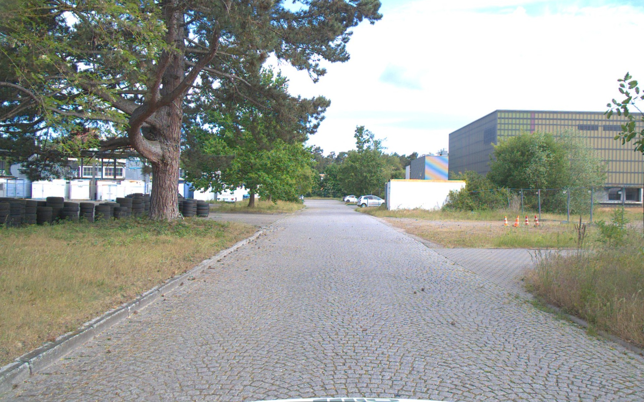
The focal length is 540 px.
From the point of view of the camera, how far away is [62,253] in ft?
32.1

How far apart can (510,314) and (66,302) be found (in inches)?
228

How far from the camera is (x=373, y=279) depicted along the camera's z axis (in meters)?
10.2

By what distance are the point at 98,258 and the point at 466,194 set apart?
3717 centimetres

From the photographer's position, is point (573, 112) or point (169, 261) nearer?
point (169, 261)

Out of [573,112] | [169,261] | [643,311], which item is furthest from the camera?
[573,112]

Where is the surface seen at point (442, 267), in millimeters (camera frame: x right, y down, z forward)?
(2574, 1494, 12084)

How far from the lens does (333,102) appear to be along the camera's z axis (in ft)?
79.2

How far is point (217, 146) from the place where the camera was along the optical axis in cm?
4039

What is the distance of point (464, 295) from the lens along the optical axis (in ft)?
28.9

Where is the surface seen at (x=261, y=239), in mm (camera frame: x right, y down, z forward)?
(-2403, 1443, 19762)

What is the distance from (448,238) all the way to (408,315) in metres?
14.5

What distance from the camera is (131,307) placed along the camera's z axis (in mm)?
7204

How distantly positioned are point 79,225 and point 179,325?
42.9 feet

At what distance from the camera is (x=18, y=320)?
223 inches

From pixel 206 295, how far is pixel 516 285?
562 centimetres

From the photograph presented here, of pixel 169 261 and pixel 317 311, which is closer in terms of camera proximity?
pixel 317 311

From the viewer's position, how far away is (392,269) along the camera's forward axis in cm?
1154

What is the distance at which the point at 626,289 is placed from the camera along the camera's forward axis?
7675mm

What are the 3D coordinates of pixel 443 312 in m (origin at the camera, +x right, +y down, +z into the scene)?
(1.61, 1.52, 7.53)

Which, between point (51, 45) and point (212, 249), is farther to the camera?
point (212, 249)

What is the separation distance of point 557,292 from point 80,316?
6973 mm

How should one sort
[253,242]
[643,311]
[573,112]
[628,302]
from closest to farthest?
[643,311] → [628,302] → [253,242] → [573,112]
